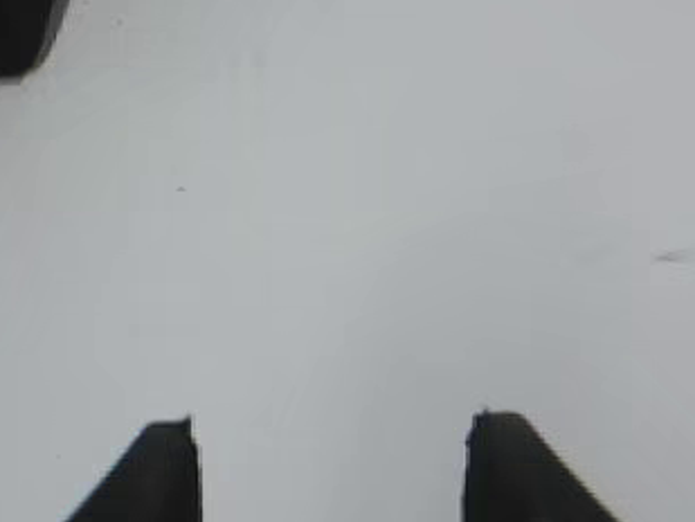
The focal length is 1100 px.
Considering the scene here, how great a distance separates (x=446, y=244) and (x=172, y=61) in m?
0.126

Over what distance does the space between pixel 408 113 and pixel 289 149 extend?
44mm

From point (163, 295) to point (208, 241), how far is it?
0.024 metres

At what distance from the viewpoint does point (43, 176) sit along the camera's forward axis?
0.384m

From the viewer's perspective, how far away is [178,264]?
366 mm

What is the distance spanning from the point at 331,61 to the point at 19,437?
0.563 ft

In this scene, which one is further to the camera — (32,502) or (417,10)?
(417,10)

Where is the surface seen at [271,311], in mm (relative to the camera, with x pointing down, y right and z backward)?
(16, -25, -356)

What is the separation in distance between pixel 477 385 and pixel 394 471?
3.8 centimetres

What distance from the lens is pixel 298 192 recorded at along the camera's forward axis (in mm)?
378

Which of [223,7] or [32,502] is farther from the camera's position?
[223,7]

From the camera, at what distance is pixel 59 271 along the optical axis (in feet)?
1.200

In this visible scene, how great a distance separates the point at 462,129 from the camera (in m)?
0.386

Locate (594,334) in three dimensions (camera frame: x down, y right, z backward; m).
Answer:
(0.023, 0.077, -0.344)

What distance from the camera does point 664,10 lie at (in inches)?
15.96

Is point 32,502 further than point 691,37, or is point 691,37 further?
point 691,37

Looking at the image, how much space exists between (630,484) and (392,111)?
0.503 ft

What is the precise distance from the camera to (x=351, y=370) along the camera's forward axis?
0.344m

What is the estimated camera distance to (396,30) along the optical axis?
0.409 m

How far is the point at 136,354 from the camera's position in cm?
35.0

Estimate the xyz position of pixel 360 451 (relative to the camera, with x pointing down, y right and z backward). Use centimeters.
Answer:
(5.7, 0.4, -33.1)
